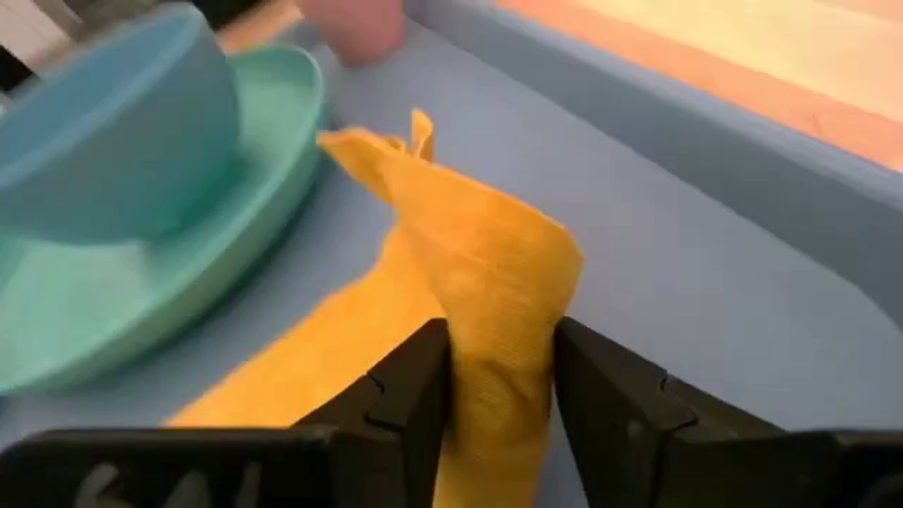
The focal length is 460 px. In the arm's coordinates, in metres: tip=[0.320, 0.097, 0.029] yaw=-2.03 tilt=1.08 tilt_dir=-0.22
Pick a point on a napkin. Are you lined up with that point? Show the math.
Napkin: pixel (486, 268)
Going straight down, the gripper lands at: (497, 333)
Gap right in the picture: about 0.005 m, ignoring height (the point only appears left of the landing spot because of the viewpoint)
Gap up in the picture: about 0.003 m
Picture right, in the arm's axes = (cos(yaw), sin(yaw)) = (cos(-2.03), sin(-2.03)) = (-0.443, -0.896)
Picture up, in the arm's axes = (-sin(yaw), cos(yaw)) = (0.896, -0.443)
Move = gap right * picture right + gap up * picture up = 0.005 * (-0.443, -0.896) + 0.003 * (0.896, -0.443) = (0.000, -0.006) m
Goal = tip + move = (0.320, 0.097) + (0.000, -0.006) = (0.320, 0.091) m
Length of the move = sqrt(0.000^2 + (-0.006)^2) = 0.006 m
Lined up (within 0.02 m)? 0.006 < 0.02, so yes
